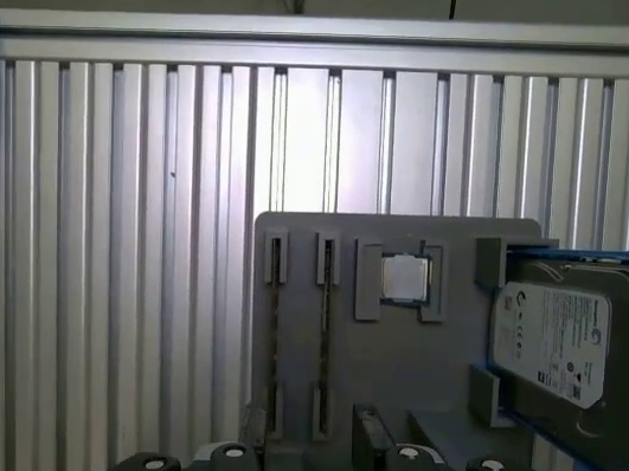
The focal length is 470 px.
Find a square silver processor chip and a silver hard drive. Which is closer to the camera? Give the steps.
Square silver processor chip: pixel (405, 279), depth: about 32.7 cm
Silver hard drive: pixel (563, 340), depth: about 24.8 cm
Comparison: 24.8 < 32.7
Closer to the camera: silver hard drive
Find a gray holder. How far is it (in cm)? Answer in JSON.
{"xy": [371, 373], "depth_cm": 33.9}
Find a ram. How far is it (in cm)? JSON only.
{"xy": [274, 333], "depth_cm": 33.6}
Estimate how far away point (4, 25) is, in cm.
33.2
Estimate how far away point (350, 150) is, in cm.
33.8
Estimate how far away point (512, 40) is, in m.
0.33
